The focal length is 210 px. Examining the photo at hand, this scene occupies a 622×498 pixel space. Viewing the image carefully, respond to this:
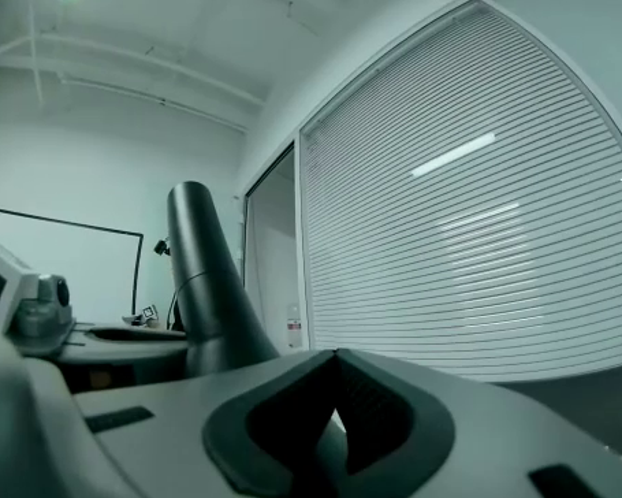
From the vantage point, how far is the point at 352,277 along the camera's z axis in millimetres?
750

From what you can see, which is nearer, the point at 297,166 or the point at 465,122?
the point at 465,122

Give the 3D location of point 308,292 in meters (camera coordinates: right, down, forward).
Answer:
(-0.015, 0.196, 0.933)

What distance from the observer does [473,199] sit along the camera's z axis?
441mm

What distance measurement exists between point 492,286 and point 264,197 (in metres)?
2.215

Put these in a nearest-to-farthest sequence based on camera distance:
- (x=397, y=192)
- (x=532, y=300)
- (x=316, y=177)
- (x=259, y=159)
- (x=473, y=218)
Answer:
(x=532, y=300)
(x=473, y=218)
(x=397, y=192)
(x=316, y=177)
(x=259, y=159)

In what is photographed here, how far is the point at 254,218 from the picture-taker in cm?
213.4

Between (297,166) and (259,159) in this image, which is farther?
(259,159)

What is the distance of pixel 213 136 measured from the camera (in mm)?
1972

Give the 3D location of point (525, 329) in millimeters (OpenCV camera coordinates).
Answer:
(477, 183, 299)

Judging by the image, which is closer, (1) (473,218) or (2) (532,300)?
(2) (532,300)

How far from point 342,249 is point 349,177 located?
0.309 metres

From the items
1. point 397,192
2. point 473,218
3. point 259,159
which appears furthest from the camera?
point 259,159

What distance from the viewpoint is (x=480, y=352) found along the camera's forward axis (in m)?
0.373

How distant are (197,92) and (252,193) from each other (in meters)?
1.280

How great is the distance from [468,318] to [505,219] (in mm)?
268

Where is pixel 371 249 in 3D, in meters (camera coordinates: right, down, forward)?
(0.209, 0.002, 0.697)

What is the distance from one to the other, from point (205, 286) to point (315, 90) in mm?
1457

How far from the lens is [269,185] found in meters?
2.350

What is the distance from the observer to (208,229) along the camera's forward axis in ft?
0.499

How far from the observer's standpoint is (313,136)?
1.111 meters

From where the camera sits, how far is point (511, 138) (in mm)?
354

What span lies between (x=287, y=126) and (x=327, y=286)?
114.8 cm
